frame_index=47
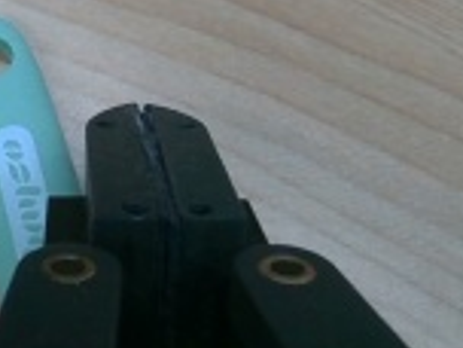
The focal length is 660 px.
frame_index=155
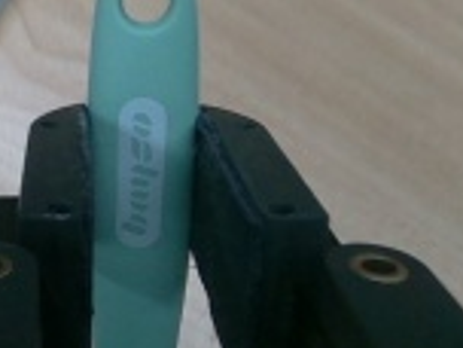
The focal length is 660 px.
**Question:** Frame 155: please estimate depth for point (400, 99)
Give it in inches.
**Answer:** 9.6 inches.

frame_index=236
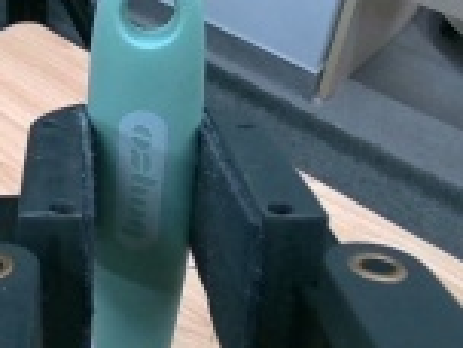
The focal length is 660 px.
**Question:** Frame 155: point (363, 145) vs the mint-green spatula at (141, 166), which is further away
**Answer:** Point (363, 145).

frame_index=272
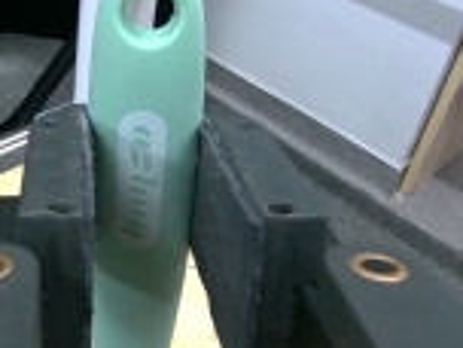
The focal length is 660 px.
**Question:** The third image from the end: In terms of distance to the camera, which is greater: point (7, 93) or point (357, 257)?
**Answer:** Point (7, 93).

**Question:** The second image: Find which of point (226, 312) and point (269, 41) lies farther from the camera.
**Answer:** Point (269, 41).

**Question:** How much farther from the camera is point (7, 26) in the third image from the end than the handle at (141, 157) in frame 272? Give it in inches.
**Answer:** 5.0 inches.

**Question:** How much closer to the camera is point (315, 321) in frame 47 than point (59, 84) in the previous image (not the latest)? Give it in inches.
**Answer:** 22.9 inches.

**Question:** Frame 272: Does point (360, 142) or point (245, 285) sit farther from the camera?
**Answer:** Point (360, 142).

